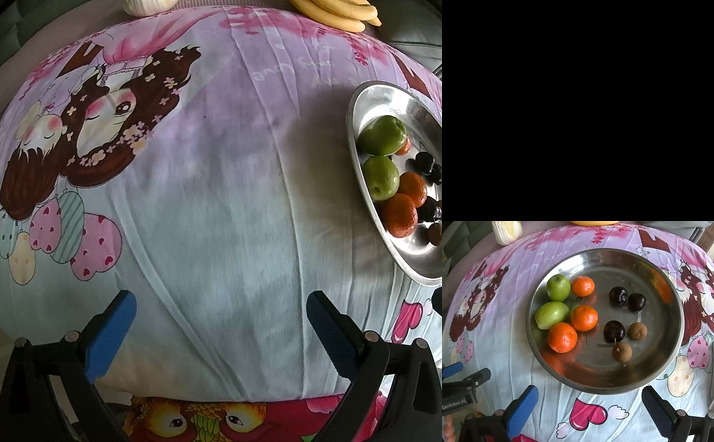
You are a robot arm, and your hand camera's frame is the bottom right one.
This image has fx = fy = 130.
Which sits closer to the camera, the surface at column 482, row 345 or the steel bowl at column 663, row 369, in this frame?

steel bowl at column 663, row 369

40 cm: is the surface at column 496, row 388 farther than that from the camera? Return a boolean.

false

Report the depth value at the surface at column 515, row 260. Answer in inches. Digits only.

11.2

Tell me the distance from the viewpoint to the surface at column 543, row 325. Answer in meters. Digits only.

0.170

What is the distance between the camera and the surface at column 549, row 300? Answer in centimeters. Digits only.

20.5

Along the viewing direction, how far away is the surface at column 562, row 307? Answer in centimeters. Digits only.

17.8

